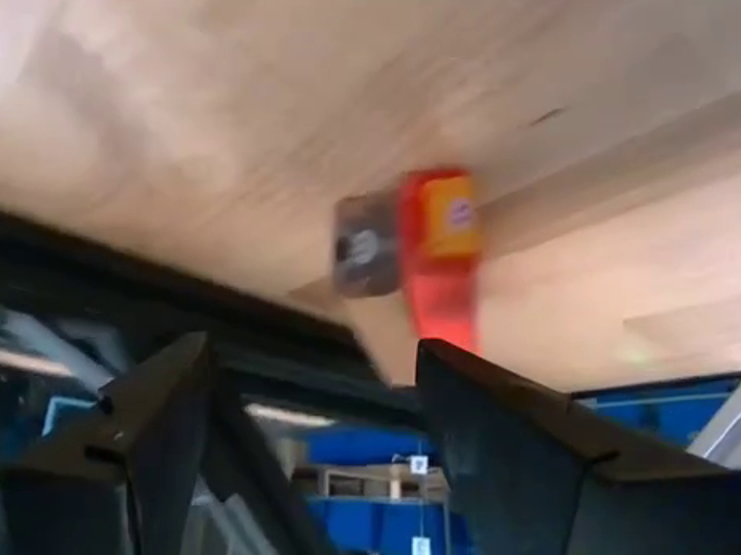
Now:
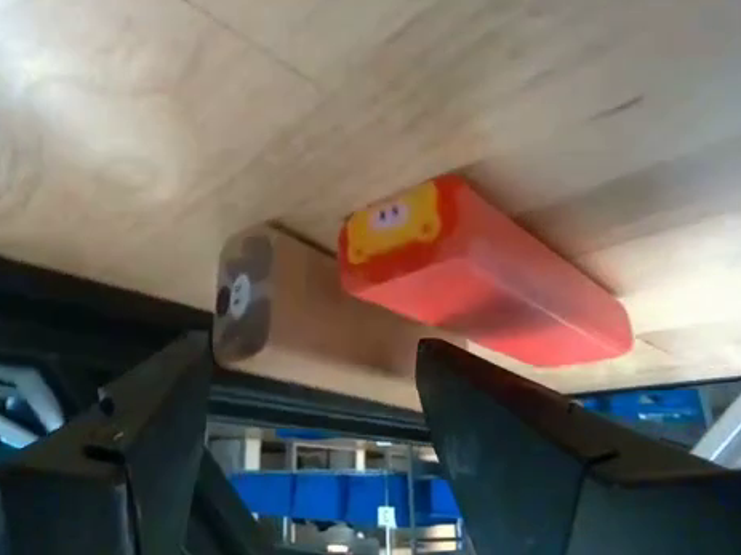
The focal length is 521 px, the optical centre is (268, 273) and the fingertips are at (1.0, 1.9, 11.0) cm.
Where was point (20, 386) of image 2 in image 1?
[102, 341]
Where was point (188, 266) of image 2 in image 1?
[230, 248]
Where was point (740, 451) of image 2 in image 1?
[732, 447]
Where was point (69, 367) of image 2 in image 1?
[140, 330]
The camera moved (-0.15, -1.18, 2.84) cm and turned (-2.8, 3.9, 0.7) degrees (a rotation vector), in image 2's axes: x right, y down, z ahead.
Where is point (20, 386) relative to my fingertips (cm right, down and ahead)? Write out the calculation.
Same point in image 1: (102, 341)
Lens distortion: small
Corrected for the turn = (102, 341) rotated by (2.8, -3.9, -0.7) degrees = (64, 319)
Parallax in y = 319 − 386 = -67 px
Pixels from centre = 319 − 273 = 46 px
Depth = (focal length × move down − pixels from centre × move ahead) / parallax = (521 × (-1.18) − 46 × 2.84) / (-67) = (-614.78 − 130.64) / (-67) = -745.42 / (-67) = 11.1 cm
Right of the camera = (x − centre x) × depth / focal length = (20 − 268) × 11.1 / 521 = -5.3 cm
Down from the camera = (y − centre y) × depth / focal length = (386 − 273) × 11.1 / 521 = 2.4 cm
Offset = (right, down, depth) − fingertips = (-5.3, 2.4, 11.1) − (1.0, 1.9, 11.0) = (-6.3, 0.5, 0.1) cm
Between the fingers? no
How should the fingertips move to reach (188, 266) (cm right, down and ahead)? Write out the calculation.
Same point in image 1: (230, 248)
Lens distortion: small
Corrected for the turn = (230, 248) rotated by (2.8, -3.9, -0.7) degrees = (193, 223)
Parallax in y = 223 − 266 = -43 px
Pixels from centre = 223 − 273 = -50 px
Depth = (focal length × move down − pixels from centre × move ahead) / parallax = (521 × (-1.18) − (-50) × 2.84) / (-43) = (-614.78 − (-142)) / (-43) = -472.78 / (-43) = 11.0 cm
Right of the camera = (x − centre x) × depth / focal length = (188 − 268) × 11.0 / 521 = -1.7 cm
Down from the camera = (y − centre y) × depth / focal length = (266 − 273) × 11.0 / 521 = -0.1 cm
Offset = (right, down, depth) − fingertips = (-1.7, -0.1, 11.0) − (1.0, 1.9, 11.0) = (-2.7, -2.0, 0.0) cm
Between the fingers? no
